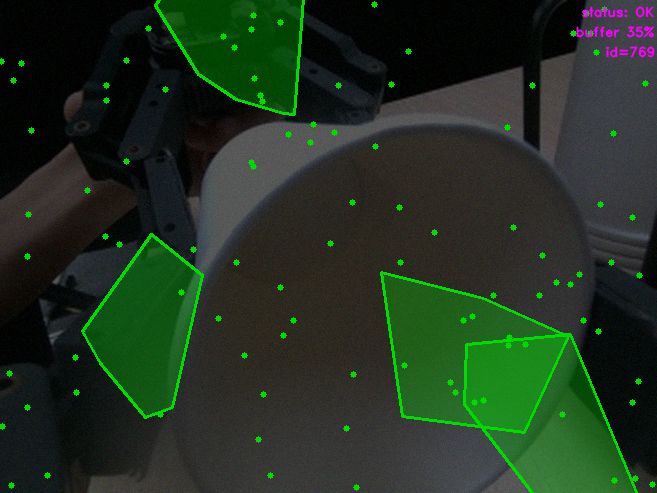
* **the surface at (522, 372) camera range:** 0.087 metres
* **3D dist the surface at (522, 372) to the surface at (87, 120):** 0.143 metres
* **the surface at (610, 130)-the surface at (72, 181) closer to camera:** the surface at (610, 130)
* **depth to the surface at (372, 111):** 0.161 metres
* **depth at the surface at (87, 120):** 0.141 metres
